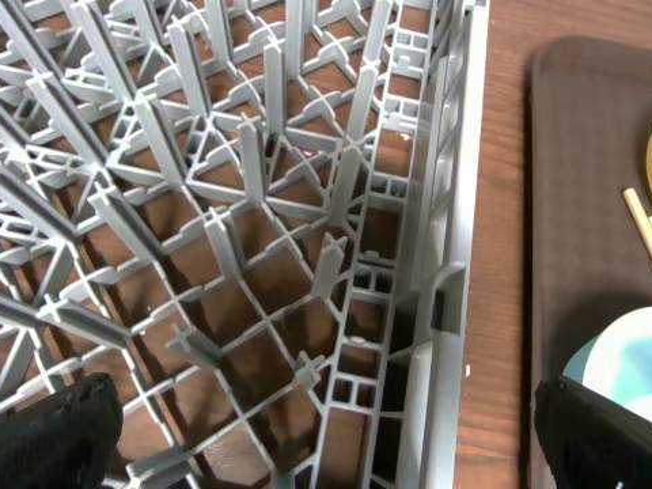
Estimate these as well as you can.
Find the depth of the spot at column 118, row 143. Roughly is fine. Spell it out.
Twenty-nine centimetres

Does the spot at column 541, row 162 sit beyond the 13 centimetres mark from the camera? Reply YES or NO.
YES

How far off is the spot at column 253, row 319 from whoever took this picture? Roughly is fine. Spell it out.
Twenty-seven centimetres

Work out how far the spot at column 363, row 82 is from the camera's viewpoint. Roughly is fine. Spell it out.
Twenty-four centimetres

